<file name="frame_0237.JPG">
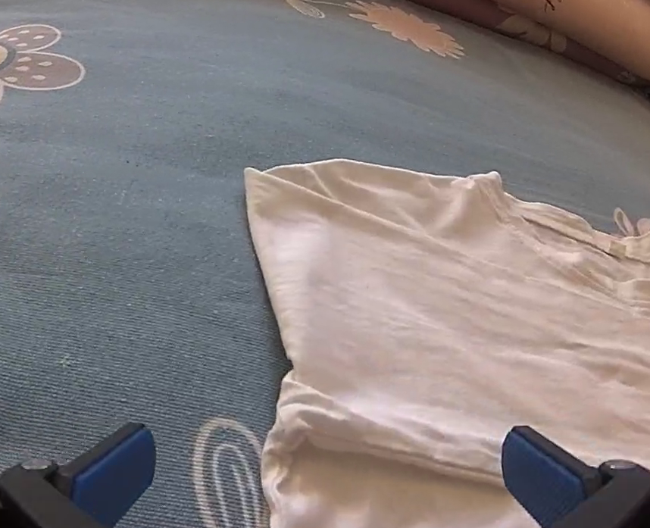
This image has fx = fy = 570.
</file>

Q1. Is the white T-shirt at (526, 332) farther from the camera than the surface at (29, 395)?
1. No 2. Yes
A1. 2

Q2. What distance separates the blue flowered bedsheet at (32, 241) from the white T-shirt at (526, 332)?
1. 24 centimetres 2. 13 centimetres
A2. 1

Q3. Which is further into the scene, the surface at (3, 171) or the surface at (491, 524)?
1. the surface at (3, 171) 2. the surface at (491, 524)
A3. 1

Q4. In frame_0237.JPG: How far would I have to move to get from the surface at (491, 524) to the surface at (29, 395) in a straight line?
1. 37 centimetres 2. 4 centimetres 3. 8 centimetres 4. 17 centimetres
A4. 4

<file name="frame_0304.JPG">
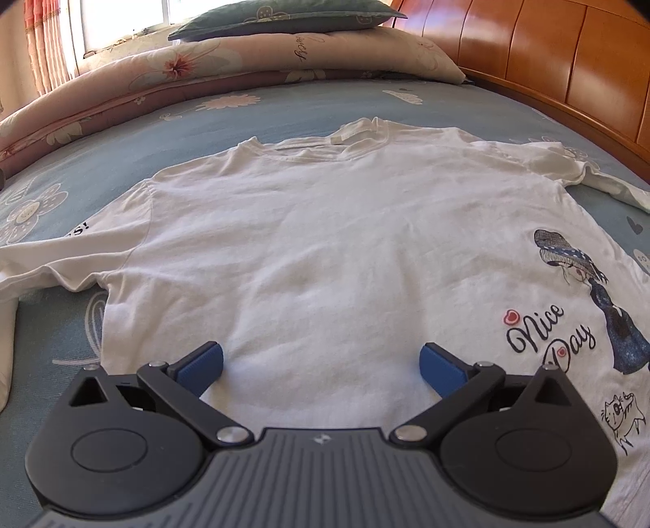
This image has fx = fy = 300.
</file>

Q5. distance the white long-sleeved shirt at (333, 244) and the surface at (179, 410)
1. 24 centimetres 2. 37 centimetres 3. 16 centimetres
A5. 3

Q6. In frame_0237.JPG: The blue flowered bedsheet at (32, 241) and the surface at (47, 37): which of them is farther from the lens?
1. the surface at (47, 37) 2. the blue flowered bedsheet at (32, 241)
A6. 1

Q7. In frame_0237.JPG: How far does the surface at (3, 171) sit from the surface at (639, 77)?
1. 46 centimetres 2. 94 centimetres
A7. 2

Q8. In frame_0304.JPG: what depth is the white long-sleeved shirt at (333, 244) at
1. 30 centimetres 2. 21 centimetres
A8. 2

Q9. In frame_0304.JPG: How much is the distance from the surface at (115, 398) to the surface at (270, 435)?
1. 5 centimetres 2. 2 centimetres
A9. 1

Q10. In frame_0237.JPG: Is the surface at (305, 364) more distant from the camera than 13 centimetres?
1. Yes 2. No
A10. 1

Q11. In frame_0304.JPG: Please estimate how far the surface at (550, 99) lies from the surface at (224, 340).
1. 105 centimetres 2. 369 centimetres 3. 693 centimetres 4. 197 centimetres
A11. 1

